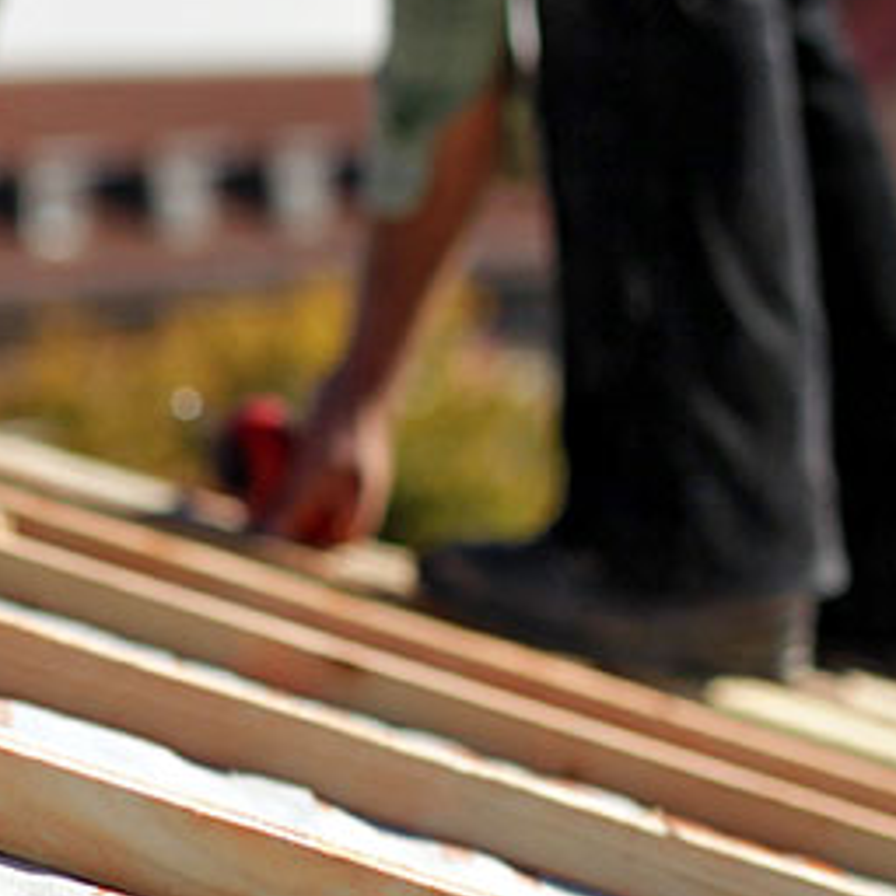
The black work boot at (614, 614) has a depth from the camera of 329.6 centimetres.
